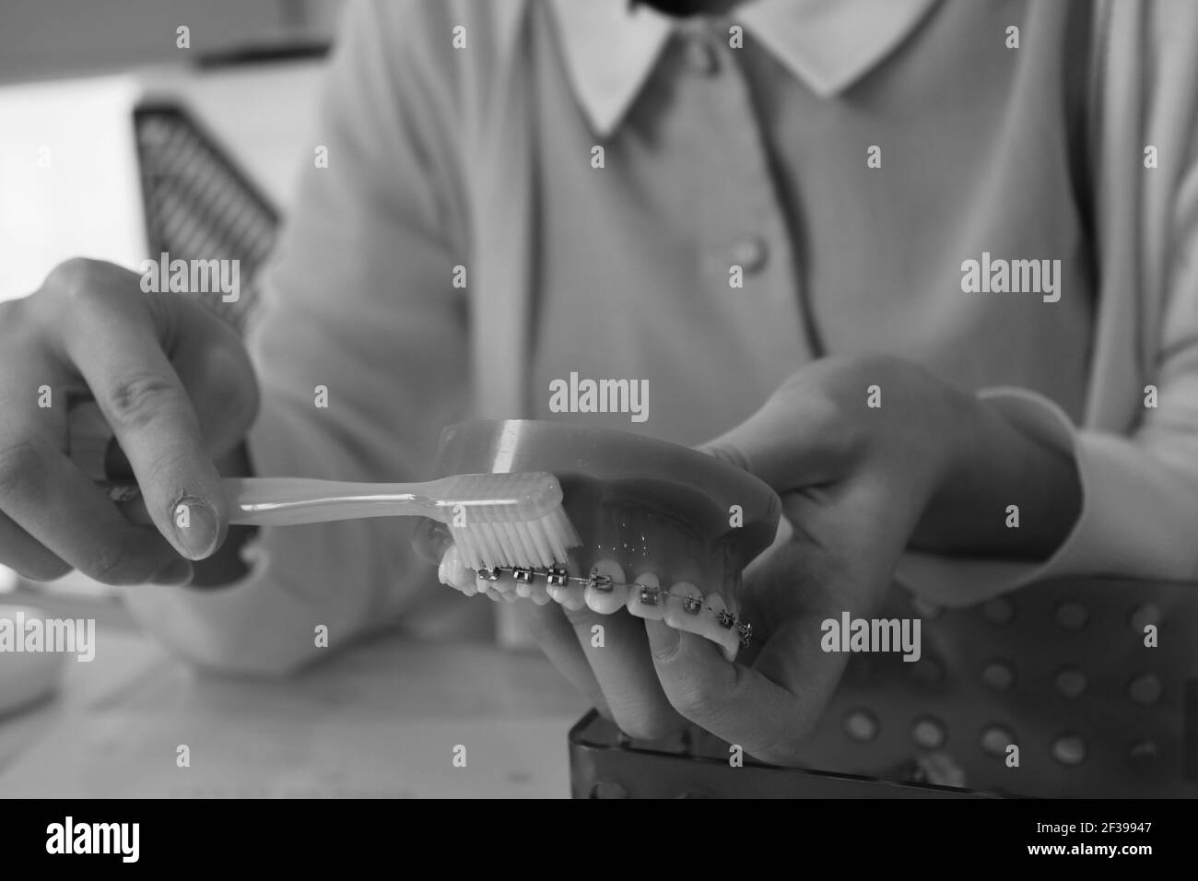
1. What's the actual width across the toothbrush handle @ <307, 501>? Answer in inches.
0.4 inches
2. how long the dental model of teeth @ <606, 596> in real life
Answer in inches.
2.6 inches
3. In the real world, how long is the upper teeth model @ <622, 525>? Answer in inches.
2.7 inches
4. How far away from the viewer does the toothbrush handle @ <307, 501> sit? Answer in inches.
13.6 inches
